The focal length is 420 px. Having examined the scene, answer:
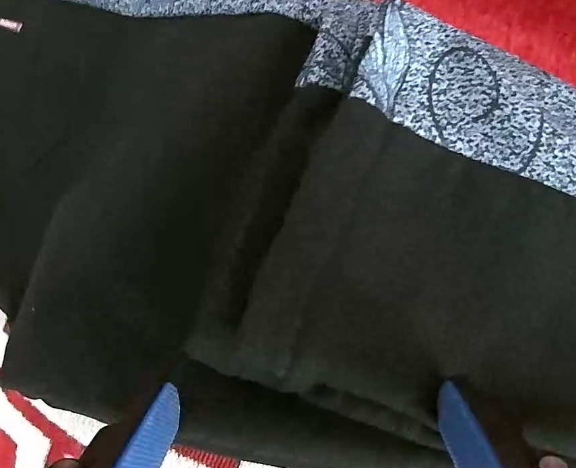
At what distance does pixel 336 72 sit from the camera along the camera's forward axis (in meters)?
0.142

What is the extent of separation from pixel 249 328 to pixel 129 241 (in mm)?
58

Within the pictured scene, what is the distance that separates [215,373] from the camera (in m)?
0.121

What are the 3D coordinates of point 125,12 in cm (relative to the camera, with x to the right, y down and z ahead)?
(-9.0, -12.4, 19.4)

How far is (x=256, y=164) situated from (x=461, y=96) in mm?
75

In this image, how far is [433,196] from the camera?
4.89 inches

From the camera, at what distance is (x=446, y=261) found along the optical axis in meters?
0.117

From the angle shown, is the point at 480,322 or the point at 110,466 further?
the point at 480,322

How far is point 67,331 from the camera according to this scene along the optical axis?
131 millimetres

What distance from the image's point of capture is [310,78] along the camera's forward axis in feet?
0.473

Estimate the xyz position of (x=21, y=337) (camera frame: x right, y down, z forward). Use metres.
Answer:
(-0.103, 0.037, 0.132)

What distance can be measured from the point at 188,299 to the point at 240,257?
0.89 inches

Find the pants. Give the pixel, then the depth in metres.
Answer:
(451, 276), 0.115 metres

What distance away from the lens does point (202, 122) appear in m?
0.153

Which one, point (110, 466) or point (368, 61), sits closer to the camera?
point (110, 466)

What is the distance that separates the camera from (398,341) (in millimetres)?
110

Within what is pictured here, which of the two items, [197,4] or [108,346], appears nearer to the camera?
[108,346]

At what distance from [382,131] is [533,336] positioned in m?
0.079
